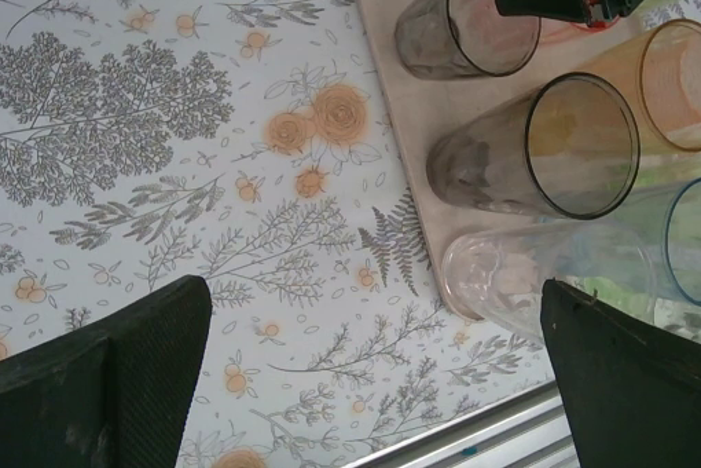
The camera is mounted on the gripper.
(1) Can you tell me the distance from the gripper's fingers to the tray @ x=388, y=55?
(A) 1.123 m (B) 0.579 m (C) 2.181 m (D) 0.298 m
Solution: D
